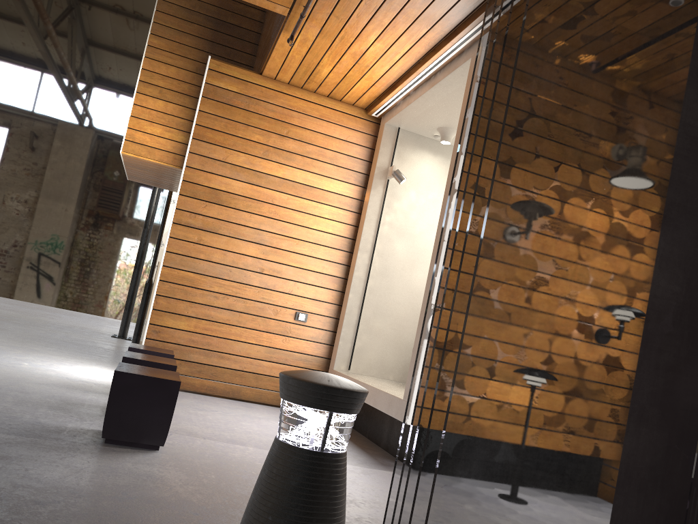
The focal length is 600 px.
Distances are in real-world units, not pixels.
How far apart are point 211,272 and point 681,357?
4577mm

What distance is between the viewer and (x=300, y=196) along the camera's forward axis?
5.85 meters

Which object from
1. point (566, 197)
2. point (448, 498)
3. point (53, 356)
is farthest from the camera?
point (53, 356)

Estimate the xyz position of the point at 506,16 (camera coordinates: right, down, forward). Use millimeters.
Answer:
(411, -716, 1571)

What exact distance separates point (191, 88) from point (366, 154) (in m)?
2.20

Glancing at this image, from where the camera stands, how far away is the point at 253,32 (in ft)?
22.7

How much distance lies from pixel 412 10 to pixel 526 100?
10.0 feet

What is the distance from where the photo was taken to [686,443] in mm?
1571

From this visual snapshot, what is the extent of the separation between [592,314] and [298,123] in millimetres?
4805

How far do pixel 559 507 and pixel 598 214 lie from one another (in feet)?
2.36

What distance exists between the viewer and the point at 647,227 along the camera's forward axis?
5.04ft

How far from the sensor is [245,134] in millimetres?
5698

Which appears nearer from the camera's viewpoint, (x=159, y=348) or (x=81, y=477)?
(x=81, y=477)

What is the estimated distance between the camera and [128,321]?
9978 mm

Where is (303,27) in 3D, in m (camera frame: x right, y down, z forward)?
(-0.35, -2.04, 4.66)

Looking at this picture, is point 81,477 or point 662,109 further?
point 81,477

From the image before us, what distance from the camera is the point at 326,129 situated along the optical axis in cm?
594

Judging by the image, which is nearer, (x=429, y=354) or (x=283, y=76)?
(x=429, y=354)

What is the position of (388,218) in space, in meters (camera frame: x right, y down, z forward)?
(0.39, -0.72, 5.93)

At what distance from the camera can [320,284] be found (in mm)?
5911

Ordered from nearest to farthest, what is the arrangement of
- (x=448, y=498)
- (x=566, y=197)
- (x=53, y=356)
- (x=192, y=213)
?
(x=448, y=498) < (x=566, y=197) < (x=192, y=213) < (x=53, y=356)

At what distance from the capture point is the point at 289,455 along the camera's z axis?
1.68m

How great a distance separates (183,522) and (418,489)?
1232 millimetres
